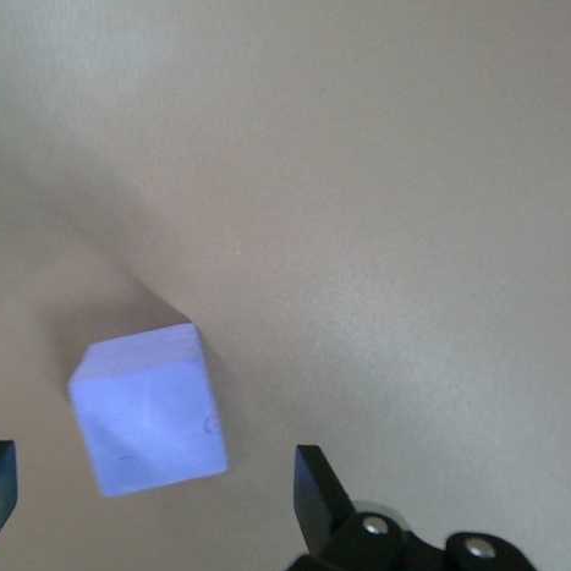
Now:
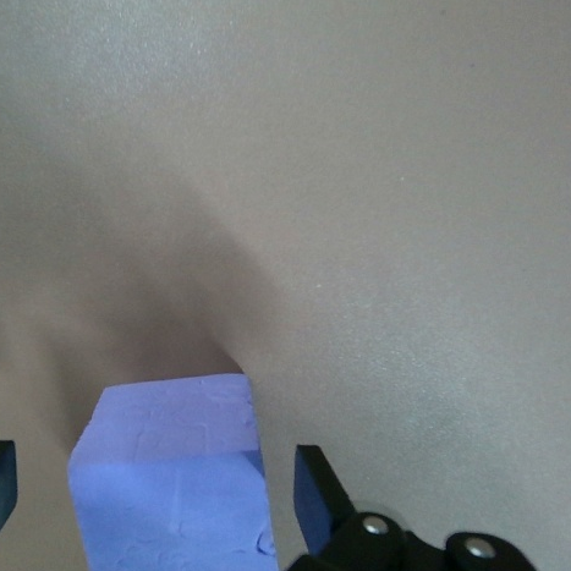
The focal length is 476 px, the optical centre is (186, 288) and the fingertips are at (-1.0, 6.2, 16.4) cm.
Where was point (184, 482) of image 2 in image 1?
[150, 387]
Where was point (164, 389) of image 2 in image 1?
[134, 339]
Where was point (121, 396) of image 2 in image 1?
[103, 347]
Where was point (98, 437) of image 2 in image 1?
[89, 368]
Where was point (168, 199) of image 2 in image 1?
[123, 199]
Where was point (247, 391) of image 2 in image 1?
[193, 331]
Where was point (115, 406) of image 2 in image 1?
[99, 352]
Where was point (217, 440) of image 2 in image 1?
[171, 357]
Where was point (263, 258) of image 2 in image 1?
[195, 236]
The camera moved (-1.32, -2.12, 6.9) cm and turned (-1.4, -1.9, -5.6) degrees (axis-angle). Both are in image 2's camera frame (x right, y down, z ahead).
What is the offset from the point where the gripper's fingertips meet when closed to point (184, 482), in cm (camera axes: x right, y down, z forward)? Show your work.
Match in image 1: (150, 387)
Lens distortion: small
Corrected for the turn = (150, 387) rotated by (1.4, 1.9, 5.6) degrees = (157, 372)
Parallax in y = 372 - 482 = -110 px
Pixels from centre = 372 - 288 = 84 px
Depth = (focal length × move down - pixels from centre × move ahead) / parallax = (476 × (-2.12) - 84 × 6.9) / (-110) = (-1009.12 - 579.6) / (-110) = -1588.72 / (-110) = 14.4 cm
Right of the camera = (x - centre x) × depth / focal length = (184 - 186) × 14.4 / 476 = -0.1 cm
Down from the camera = (y - centre y) × depth / focal length = (482 - 288) × 14.4 / 476 = 5.9 cm
Offset = (right, down, depth) - fingertips = (-0.1, 5.9, 14.4) - (-1.0, 6.2, 16.4) = (0.9, -0.3, -2.0) cm
Is that point where the fingertips would close? yes
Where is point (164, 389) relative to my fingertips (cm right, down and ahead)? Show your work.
Match in image 1: (134, 339)
Lens distortion: small
Corrected for the turn = (134, 339) rotated by (1.4, 1.9, 5.6) degrees = (146, 323)
Parallax in y = 323 - 389 = -66 px
Pixels from centre = 323 - 288 = 35 px
Depth = (focal length × move down - pixels from centre × move ahead) / parallax = (476 × (-2.12) - 35 × 6.9) / (-66) = (-1009.12 - 241.5) / (-66) = -1250.62 / (-66) = 18.9 cm
Right of the camera = (x - centre x) × depth / focal length = (164 - 186) × 18.9 / 476 = -0.9 cm
Down from the camera = (y - centre y) × depth / focal length = (389 - 288) × 18.9 / 476 = 4.0 cm
Offset = (right, down, depth) - fingertips = (-0.9, 4.0, 18.9) - (-1.0, 6.2, 16.4) = (0.1, -2.2, 2.5) cm
Is that point where the fingertips would close? no
